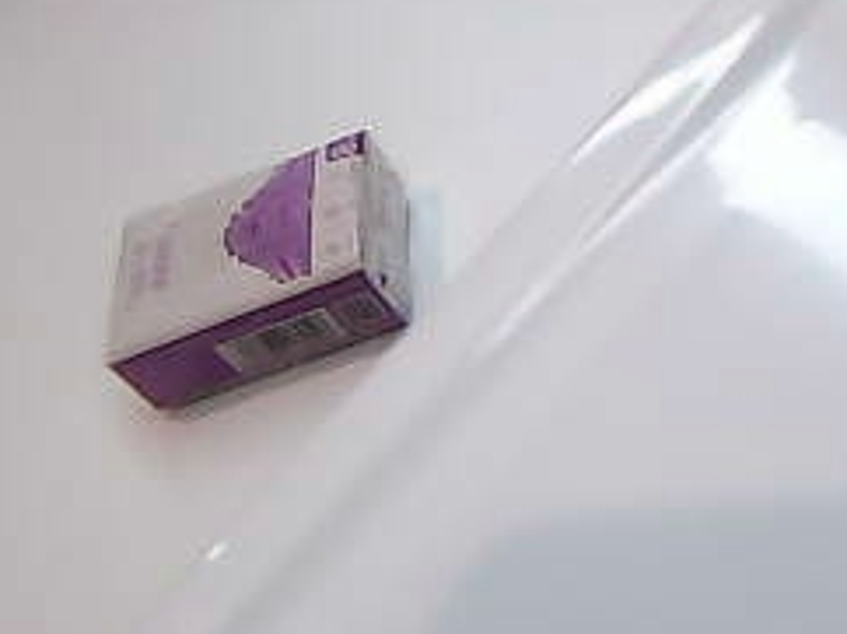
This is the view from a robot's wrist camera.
What is the depth value of the white-and-purple box at <274, 271>? (in centimeters) Use a full sentence. The estimated depth of the white-and-purple box at <274, 271> from the camera is 39.2cm.
How long is the white-and-purple box at <274, 271>, measured along its longest visible side? (in centimeters) Use a full sentence. Measured end to end, the white-and-purple box at <274, 271> is approximately 8.0cm.
